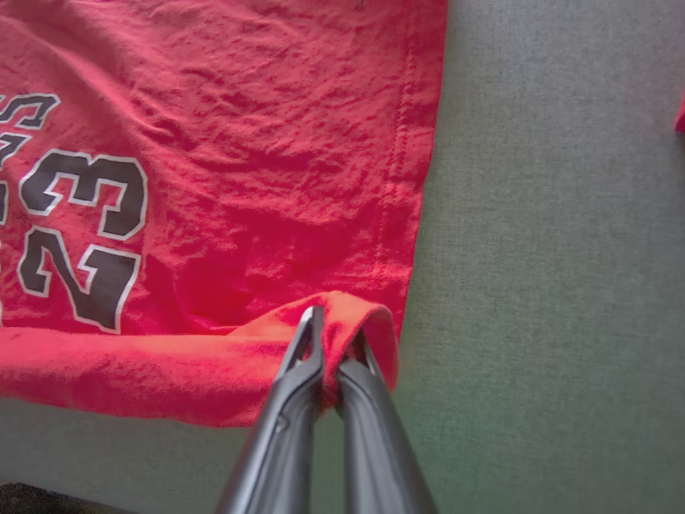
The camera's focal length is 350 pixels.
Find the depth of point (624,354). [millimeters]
About 148 mm from the camera.
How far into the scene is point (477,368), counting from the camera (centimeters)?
15.3 cm or so.
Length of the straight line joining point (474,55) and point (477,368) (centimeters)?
Best guess: 14.8 cm.
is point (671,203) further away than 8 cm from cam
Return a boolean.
true
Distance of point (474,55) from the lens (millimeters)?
Estimated at 177 mm.
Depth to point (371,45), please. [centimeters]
The camera is 19.0 cm from point (371,45).
